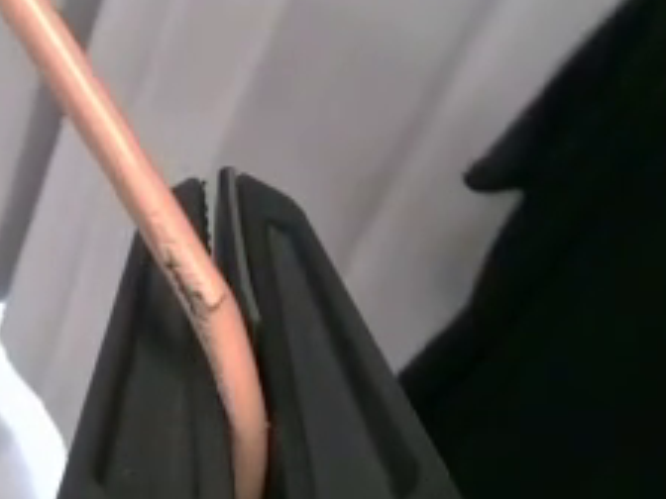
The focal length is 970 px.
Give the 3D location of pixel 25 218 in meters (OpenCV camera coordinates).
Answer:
(-0.412, -0.043, 1.245)

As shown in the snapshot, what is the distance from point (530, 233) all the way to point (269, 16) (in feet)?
1.250

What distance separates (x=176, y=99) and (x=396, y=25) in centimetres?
25.9

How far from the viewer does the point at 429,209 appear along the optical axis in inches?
35.48

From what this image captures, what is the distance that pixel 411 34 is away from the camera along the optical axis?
852 millimetres

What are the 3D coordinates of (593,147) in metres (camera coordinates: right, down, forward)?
(0.151, -0.062, 0.614)

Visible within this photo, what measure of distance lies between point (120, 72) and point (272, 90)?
211mm

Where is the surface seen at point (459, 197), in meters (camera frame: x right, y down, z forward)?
(0.106, -0.047, 0.882)

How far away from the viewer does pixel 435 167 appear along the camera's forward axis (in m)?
0.885

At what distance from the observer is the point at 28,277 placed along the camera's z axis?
1.257m

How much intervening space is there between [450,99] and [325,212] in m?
0.168

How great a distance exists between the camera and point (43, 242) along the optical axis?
1.217 metres

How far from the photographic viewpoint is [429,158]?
2.901 feet

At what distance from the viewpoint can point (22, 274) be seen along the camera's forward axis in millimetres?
1258

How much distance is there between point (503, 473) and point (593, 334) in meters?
0.101

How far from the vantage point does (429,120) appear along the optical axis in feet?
2.861

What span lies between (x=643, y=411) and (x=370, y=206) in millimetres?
429

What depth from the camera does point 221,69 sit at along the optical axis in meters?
0.952
